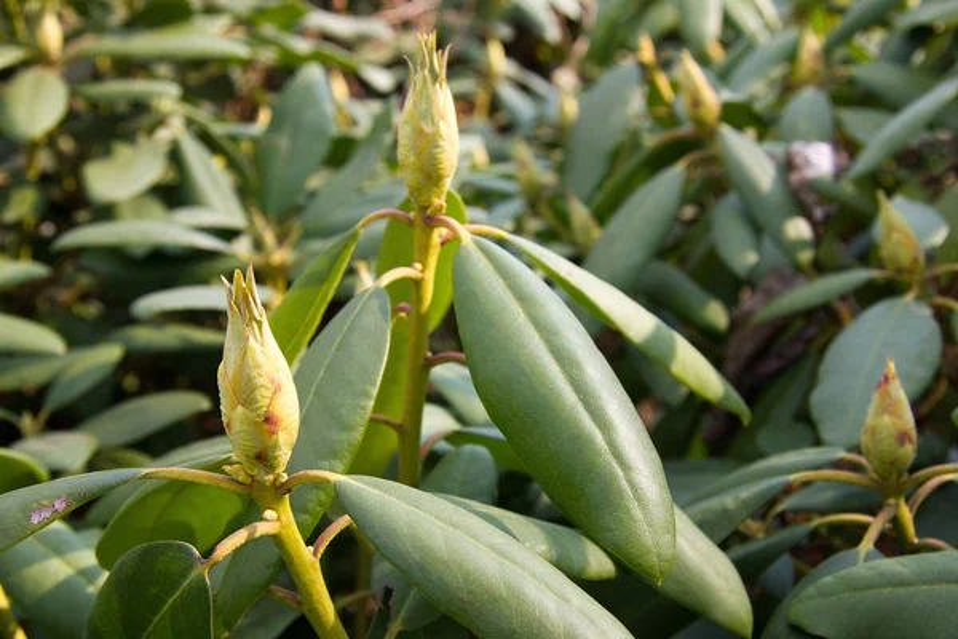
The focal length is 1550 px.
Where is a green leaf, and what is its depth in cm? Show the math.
Pixel: (562, 408)
Opposite edges: (463, 245), (665, 574)
Size in pixels = √((665 − 463)² + (574 − 245)²) = 386 px
Actual size ≈ 7.5 cm
Depth = focal length × actual size / size in pixels = 1550 × 7.5 / 386 = 30.1 cm
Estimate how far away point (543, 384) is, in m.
0.303
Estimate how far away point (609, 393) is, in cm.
30.6
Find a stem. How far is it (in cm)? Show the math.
Pixel: (419, 349)
Opposite edges: (409, 483), (425, 218)
Size in pixels = √((425 − 409)² + (483 − 218)²) = 265 px
Actual size ≈ 5.8 cm
Depth = focal length × actual size / size in pixels = 1550 × 5.8 / 265 = 33.9 cm
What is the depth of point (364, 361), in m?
0.316
